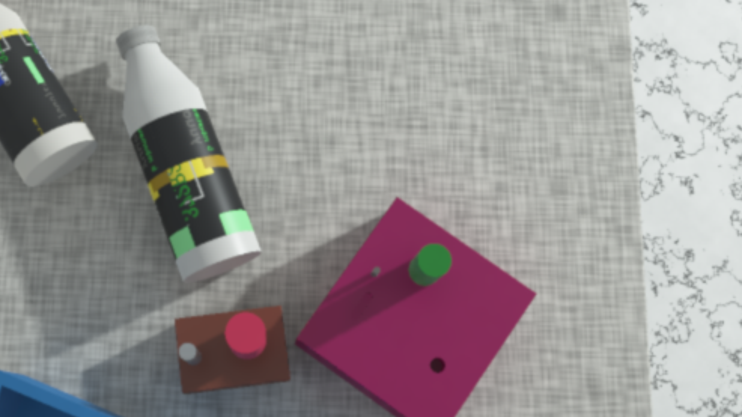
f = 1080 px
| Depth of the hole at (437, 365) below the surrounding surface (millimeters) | 14 |
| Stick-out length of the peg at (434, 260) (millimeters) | 45 |
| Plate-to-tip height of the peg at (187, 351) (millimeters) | 58 |
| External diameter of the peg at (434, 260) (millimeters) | 21 |
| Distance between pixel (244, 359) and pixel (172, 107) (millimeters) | 179 |
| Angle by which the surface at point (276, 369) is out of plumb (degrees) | 90 |
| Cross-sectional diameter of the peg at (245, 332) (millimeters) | 25 |
